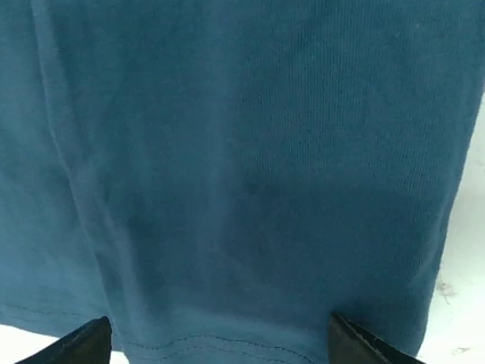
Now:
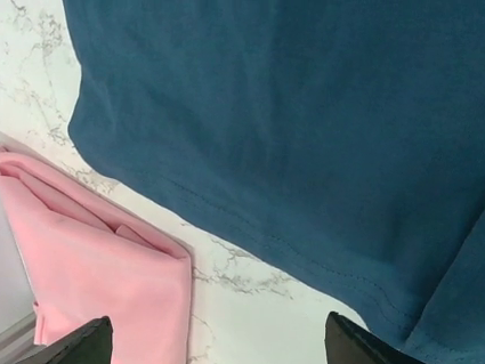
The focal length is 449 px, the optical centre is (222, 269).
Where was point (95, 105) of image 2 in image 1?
out of view
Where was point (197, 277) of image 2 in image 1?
out of view
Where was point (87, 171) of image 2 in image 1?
out of view
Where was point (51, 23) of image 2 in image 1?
out of view
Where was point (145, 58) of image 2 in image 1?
out of view
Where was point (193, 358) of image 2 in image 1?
out of view
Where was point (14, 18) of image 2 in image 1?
out of view
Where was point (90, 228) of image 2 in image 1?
out of view
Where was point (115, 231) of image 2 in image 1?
out of view
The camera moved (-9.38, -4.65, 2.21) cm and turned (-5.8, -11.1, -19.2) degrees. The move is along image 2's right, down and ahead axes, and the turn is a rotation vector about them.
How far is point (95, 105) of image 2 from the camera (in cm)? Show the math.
Match in image 1: out of view, so can't triangulate
Depth by eye ≈ 23.7 cm
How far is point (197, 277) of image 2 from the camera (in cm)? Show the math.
Match in image 1: out of view, so can't triangulate
Depth by eye ≈ 26.7 cm
